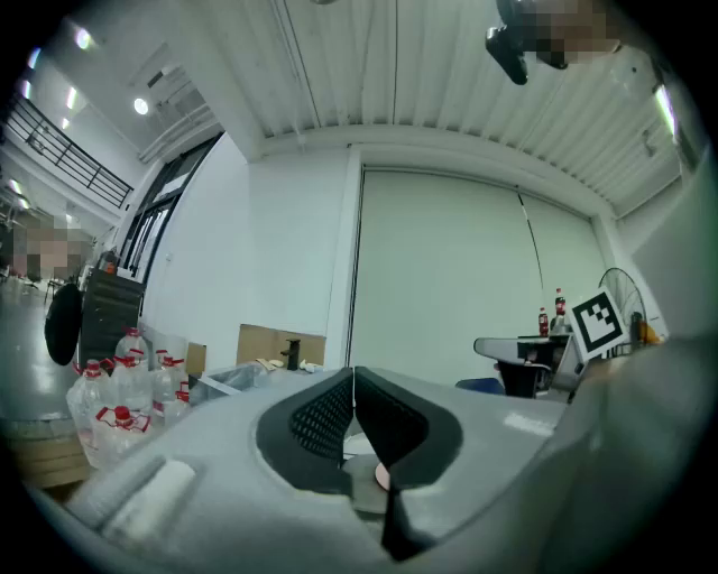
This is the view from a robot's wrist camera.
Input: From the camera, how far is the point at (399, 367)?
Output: Seen from the camera, the point at (399, 367) lies at a depth of 107.9 cm.
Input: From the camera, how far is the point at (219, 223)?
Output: Seen from the camera, the point at (219, 223) lies at a depth of 127.8 cm.
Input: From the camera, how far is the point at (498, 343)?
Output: Seen from the camera, the point at (498, 343) lies at a depth of 16.3 cm.
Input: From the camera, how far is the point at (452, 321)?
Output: Seen from the camera, the point at (452, 321) lies at a depth of 111.7 cm.
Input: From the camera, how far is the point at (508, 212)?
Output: Seen from the camera, the point at (508, 212) lies at a depth of 128.6 cm.
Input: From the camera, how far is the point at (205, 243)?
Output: Seen from the camera, the point at (205, 243) lies at a depth of 123.8 cm.
